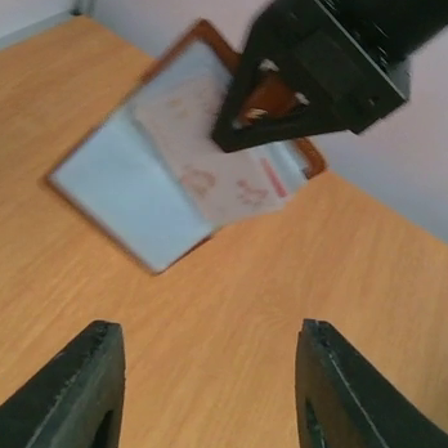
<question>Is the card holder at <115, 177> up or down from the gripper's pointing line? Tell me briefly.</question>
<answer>Shift down.</answer>
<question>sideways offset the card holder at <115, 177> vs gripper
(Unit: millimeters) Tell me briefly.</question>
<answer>My estimate is 60 mm to the left.</answer>
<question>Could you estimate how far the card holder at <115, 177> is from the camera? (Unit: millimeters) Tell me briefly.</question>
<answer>Roughly 308 mm from the viewpoint.</answer>
